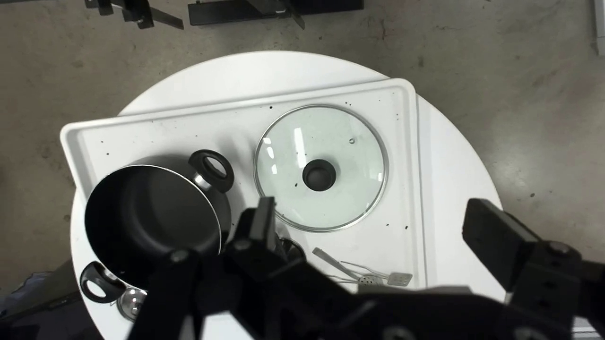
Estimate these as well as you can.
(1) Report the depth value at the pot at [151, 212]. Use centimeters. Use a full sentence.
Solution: The distance between the lens and the pot at [151, 212] is 71.4 centimeters.
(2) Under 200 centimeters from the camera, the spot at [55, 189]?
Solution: Yes
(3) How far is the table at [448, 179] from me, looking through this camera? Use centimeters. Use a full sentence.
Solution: Relative to the camera, the table at [448, 179] sits at a depth of 61.9 centimeters.
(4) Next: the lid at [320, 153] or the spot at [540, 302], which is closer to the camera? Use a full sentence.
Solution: Of the lid at [320, 153] and the spot at [540, 302], the camera is closer to the spot at [540, 302].
